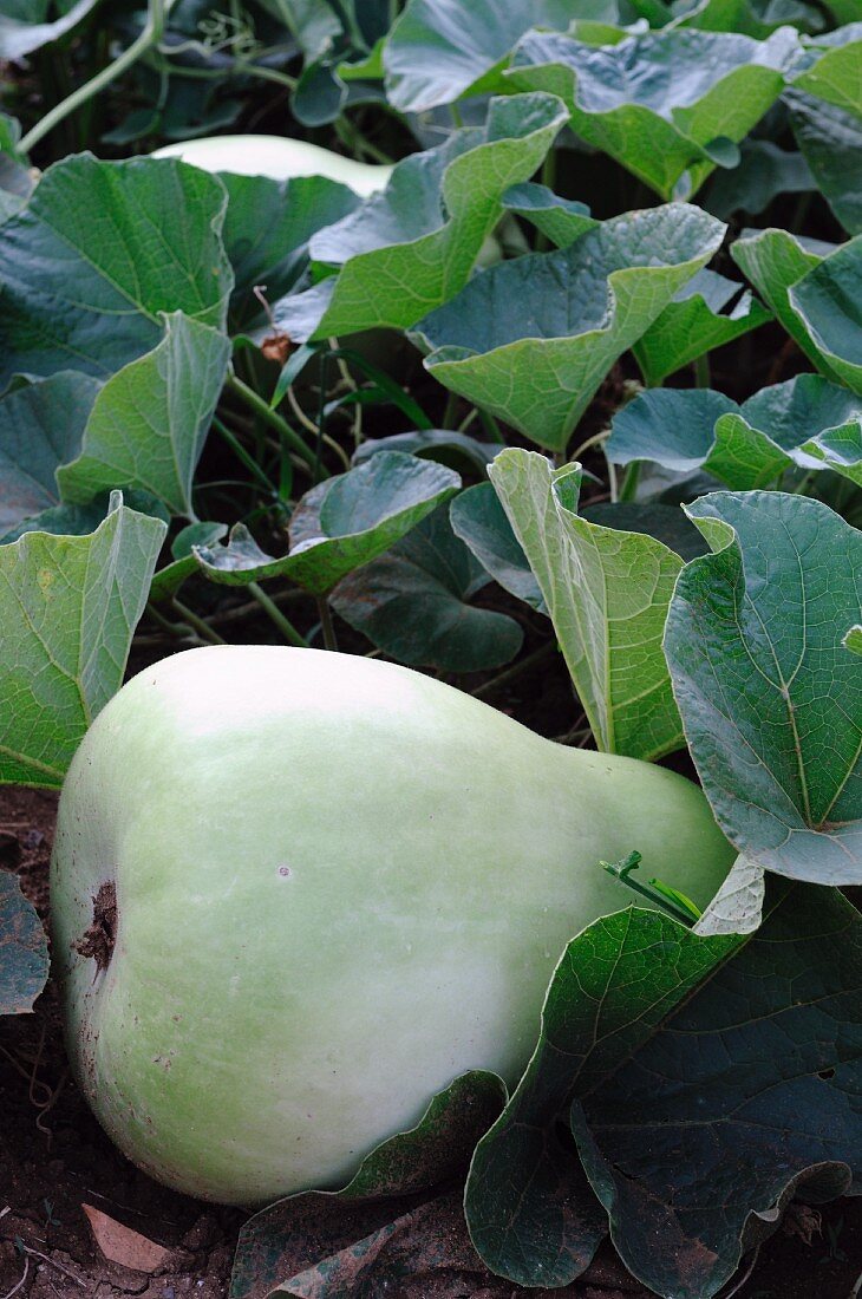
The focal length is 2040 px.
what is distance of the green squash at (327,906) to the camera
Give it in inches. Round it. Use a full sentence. From the viewpoint of this photo, the green squash at (327,906) is 31 in away.
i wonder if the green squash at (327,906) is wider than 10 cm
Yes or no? yes
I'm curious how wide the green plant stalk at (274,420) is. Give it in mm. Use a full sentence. The width across the green plant stalk at (274,420) works out to 9 mm.
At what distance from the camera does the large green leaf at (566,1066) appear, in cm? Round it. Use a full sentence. The large green leaf at (566,1066) is at a depth of 83 cm.
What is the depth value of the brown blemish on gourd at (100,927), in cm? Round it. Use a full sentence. The estimated depth of the brown blemish on gourd at (100,927) from the camera is 86 cm.
